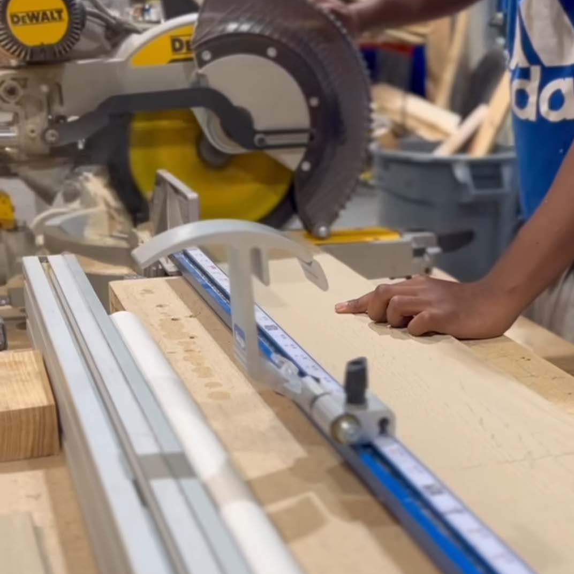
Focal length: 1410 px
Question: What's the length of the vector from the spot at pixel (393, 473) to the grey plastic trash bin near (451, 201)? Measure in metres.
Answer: Straight line: 2.26 metres.

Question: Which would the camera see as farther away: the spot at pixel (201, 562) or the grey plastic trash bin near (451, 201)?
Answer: The grey plastic trash bin near (451, 201) is the farther one.

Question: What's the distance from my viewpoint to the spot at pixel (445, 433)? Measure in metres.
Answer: It's about 1.68 metres away.

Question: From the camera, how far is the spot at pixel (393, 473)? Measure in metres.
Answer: Looks like 1.55 metres.

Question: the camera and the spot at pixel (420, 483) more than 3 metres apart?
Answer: No.

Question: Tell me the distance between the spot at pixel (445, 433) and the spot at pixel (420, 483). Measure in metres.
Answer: The distance is about 0.17 metres.

